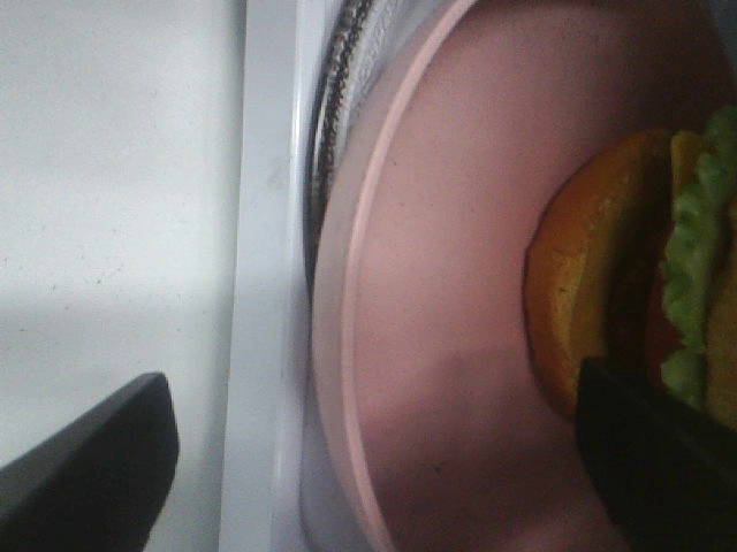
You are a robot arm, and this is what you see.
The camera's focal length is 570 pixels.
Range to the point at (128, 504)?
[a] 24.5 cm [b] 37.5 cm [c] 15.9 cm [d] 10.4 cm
[d] 10.4 cm
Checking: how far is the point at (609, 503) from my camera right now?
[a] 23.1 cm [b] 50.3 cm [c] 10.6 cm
[c] 10.6 cm
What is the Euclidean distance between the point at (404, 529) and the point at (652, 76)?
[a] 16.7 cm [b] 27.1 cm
[a] 16.7 cm
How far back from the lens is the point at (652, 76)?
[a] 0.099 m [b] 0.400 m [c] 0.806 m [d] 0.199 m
[d] 0.199 m
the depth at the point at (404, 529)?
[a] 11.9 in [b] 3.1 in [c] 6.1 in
[c] 6.1 in
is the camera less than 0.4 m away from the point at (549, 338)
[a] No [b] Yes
[b] Yes
